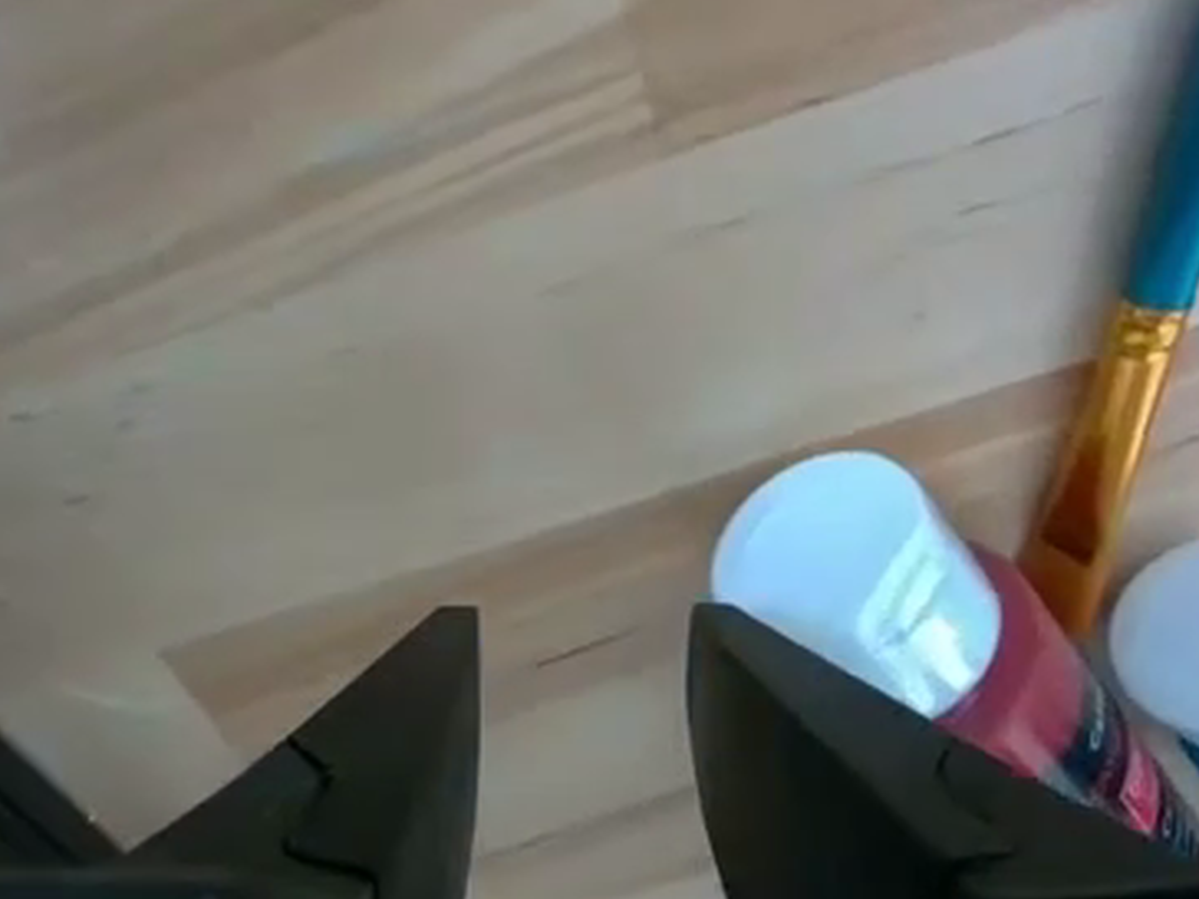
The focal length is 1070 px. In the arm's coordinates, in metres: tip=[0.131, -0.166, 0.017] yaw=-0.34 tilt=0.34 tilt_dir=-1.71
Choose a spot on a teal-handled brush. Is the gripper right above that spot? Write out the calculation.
Teal-handled brush: at (1174, 218)
Going straight down, the gripper lands at: (559, 458)
Gap right in the picture ≈ 0.064 m
Gap up in the picture ≈ 0.032 m
Picture right, in the arm's axes = (cos(yaw), sin(yaw)) = (cos(-0.34), sin(-0.34)) = (0.943, -0.333)
Picture up, in the arm's axes = (-sin(yaw), cos(yaw)) = (0.333, 0.943)
Move = gap right * picture right + gap up * picture up = 0.064 * (0.943, -0.333) + 0.032 * (0.333, 0.943) = (0.071, 0.009) m
Target = tip + move = (0.131, -0.166) + (0.071, 0.009) = (0.202, -0.157) m
Distance to move = sqrt(0.071^2 + 0.009^2) = 0.072 m
Lined up (within 0.02 m)? 0.072 >= 0.02, so no
